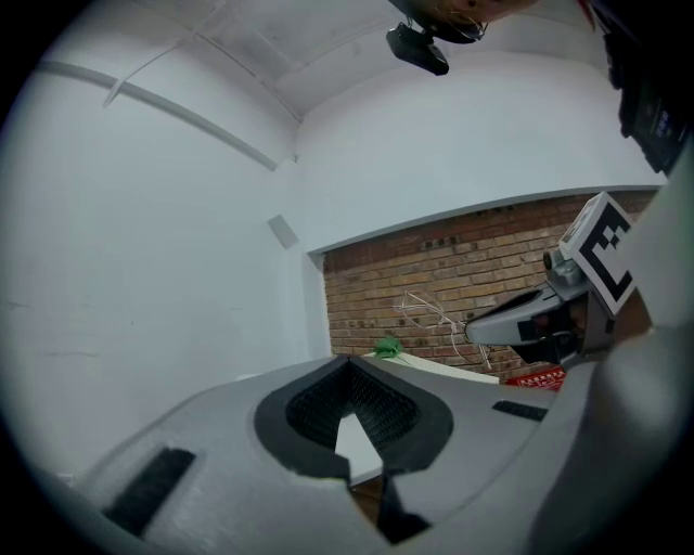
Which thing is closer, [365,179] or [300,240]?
[365,179]

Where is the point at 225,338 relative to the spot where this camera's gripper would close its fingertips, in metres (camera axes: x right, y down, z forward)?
(-0.585, 0.240, 0.528)

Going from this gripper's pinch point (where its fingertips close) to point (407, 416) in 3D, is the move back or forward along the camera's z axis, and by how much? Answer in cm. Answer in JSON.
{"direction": "back", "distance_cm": 5.5}

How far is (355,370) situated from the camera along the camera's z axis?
0.10 metres

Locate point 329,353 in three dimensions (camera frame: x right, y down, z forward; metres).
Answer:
(-0.129, 0.542, 1.078)

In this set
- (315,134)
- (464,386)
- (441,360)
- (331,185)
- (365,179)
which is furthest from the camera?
(315,134)

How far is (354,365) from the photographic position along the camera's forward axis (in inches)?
3.86

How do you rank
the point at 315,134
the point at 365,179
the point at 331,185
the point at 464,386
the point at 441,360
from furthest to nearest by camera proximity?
the point at 315,134, the point at 331,185, the point at 365,179, the point at 441,360, the point at 464,386

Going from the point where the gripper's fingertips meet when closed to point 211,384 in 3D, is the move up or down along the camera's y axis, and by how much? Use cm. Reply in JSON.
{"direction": "down", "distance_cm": 42.5}

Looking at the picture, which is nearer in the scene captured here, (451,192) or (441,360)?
(451,192)

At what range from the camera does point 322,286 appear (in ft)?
3.82

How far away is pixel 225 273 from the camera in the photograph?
0.70m

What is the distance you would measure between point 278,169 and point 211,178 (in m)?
0.52

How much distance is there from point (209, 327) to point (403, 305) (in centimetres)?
98.4

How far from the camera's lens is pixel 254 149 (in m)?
0.87

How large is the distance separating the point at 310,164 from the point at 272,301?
1.11 metres

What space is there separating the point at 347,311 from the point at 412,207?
0.73 m

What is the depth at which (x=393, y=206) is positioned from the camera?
820mm

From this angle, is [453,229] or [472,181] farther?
[453,229]

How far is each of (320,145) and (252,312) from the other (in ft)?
4.49

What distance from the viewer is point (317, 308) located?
42.37 inches

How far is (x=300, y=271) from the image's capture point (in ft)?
3.32

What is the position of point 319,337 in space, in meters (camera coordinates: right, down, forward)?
(-0.187, 0.405, 1.036)

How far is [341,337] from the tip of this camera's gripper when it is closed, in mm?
1016

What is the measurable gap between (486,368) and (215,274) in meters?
1.44

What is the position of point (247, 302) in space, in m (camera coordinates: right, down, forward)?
(-0.533, 0.141, 0.789)

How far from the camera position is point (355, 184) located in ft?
3.10
